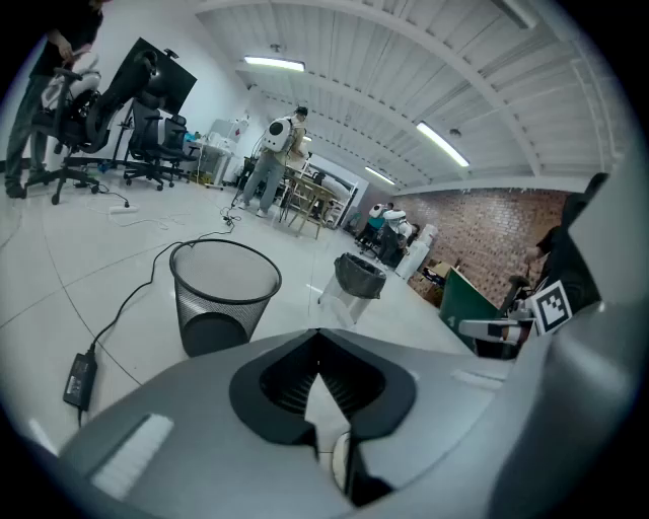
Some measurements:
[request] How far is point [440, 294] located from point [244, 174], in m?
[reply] Estimated: 5.793 m.
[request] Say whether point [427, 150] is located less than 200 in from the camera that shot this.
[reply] yes
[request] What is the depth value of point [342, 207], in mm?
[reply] The depth is 5236 mm.
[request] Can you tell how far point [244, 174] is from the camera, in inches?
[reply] It's 164.6 in away.
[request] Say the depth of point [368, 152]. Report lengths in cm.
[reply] I'd estimate 424.4 cm.
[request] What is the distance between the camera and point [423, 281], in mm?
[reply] I'd estimate 2387 mm.
